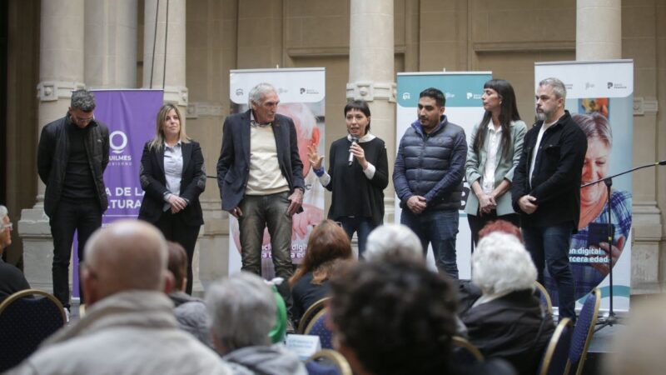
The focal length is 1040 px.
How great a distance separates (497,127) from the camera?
7168 mm

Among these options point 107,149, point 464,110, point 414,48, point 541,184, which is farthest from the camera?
point 414,48

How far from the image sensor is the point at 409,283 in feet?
7.80

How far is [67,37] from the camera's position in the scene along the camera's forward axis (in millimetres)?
10844

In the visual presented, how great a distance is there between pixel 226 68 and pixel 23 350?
9.57 metres

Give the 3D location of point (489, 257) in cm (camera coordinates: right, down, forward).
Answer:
(62, 28, 414)

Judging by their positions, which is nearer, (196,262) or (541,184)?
(541,184)

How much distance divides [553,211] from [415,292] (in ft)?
13.8

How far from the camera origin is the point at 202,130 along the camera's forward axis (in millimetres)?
13711

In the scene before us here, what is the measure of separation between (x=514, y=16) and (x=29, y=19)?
6523mm

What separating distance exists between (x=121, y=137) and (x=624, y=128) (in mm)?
4434

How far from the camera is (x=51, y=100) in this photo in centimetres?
1078

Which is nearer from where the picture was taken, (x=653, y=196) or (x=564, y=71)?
(x=564, y=71)

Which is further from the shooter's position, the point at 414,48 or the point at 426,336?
the point at 414,48

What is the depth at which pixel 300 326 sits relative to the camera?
4.48 metres

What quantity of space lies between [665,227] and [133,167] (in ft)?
21.5

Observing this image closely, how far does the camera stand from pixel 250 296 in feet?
10.1

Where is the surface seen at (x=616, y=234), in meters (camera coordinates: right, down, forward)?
(2.35, 0.39, 8.63)

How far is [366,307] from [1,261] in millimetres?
3341

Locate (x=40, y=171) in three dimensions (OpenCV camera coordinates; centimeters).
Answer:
(-212, -12, 753)

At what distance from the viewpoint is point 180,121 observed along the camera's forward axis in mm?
7688

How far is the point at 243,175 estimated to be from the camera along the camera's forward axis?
24.3ft

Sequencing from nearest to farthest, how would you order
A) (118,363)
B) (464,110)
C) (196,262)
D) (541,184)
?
1. (118,363)
2. (541,184)
3. (464,110)
4. (196,262)
